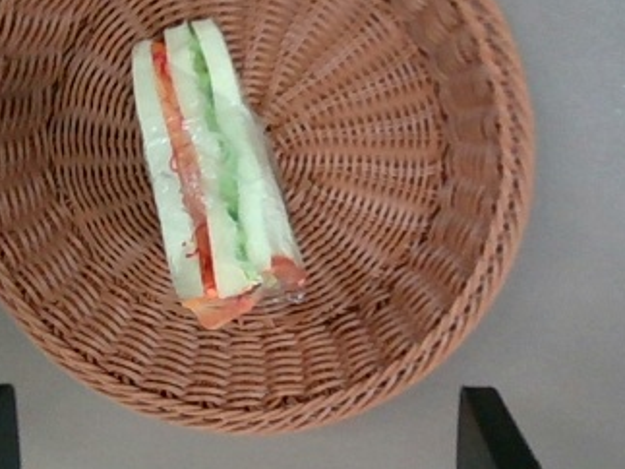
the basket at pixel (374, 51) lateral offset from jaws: 5.3 cm right
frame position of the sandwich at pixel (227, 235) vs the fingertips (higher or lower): higher
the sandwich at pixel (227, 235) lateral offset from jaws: 1.7 cm left
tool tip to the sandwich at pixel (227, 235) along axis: 15.4 cm
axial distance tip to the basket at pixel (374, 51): 24.6 cm
